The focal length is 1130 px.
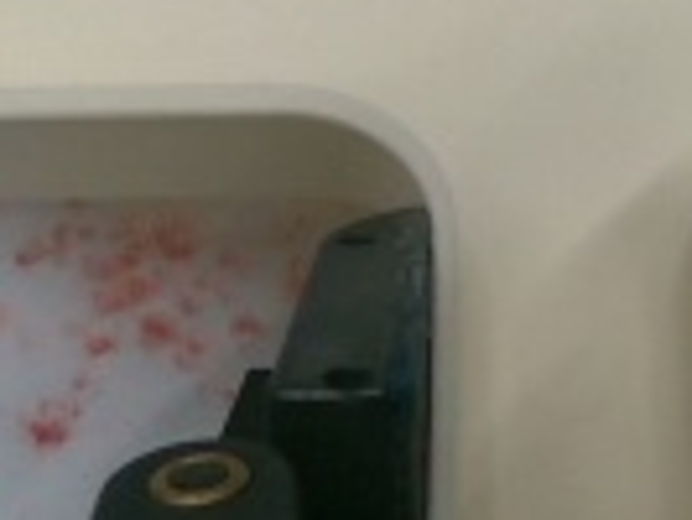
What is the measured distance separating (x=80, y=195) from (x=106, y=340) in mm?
27

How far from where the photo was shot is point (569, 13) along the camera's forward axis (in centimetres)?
12.5

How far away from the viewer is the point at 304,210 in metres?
0.141

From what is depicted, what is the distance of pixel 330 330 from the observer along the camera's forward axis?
83 mm

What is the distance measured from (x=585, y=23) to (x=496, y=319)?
0.036 metres

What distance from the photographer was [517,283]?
112mm

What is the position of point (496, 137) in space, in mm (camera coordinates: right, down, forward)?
(16, -13, 119)

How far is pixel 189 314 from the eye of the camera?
139 mm

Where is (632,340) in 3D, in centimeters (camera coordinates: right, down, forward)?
(2.8, 0.8, 10.7)

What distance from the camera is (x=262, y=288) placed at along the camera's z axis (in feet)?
0.457

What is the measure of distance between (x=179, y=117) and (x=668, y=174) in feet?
0.160

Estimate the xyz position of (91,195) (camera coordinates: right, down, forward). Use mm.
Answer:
(-25, -6, 118)

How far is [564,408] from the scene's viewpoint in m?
0.106

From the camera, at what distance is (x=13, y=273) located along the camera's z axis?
14.5 cm

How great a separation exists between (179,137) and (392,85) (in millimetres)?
28

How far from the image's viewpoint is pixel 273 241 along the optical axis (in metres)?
0.141

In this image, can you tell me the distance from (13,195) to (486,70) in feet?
0.164

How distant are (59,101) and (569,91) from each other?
0.051m
